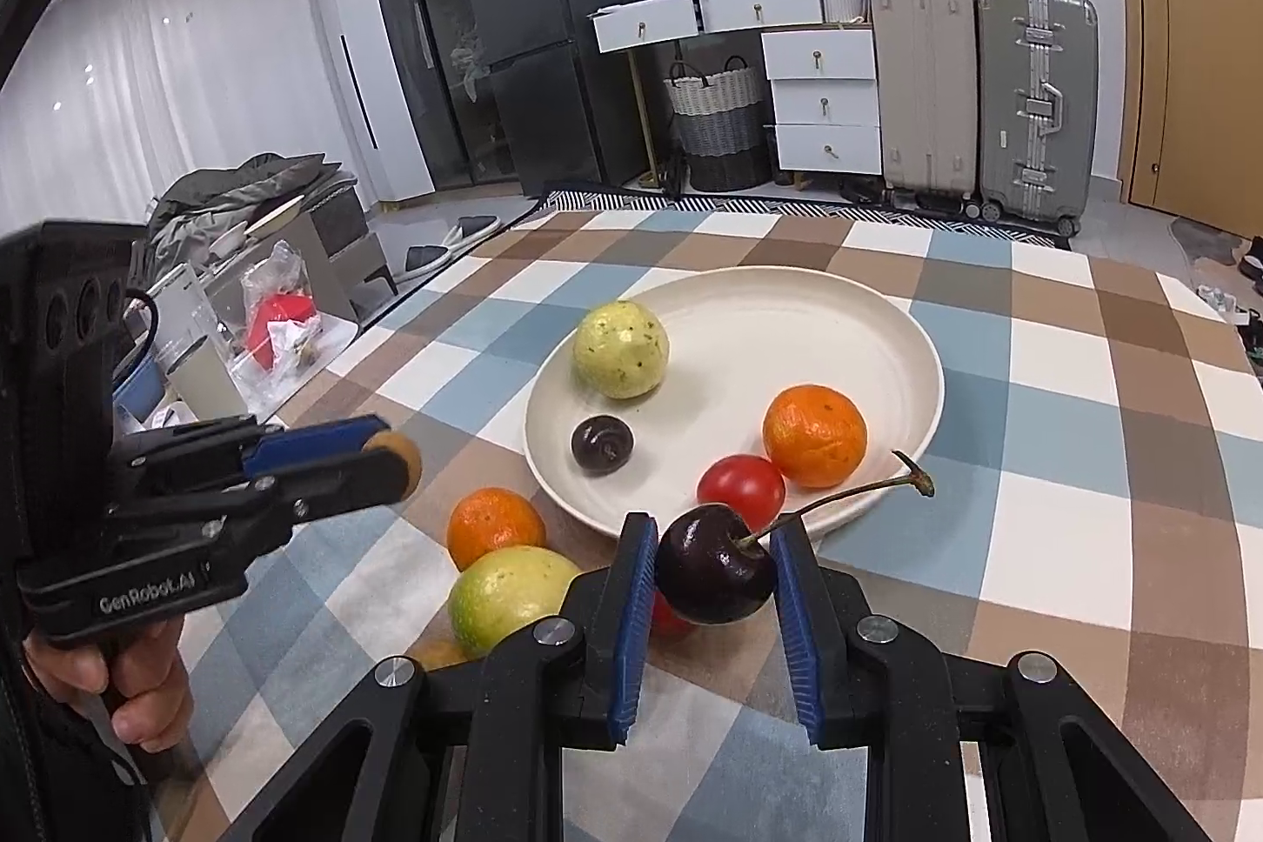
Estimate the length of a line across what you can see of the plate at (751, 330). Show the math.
Physical size ≈ 22.0 cm
Opposite edges: (525, 433), (933, 345)
Size in pixels = √((933 − 525)² + (433 − 345)²) = 417 px
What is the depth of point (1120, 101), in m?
1.612
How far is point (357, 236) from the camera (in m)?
1.677
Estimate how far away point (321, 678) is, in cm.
18.7
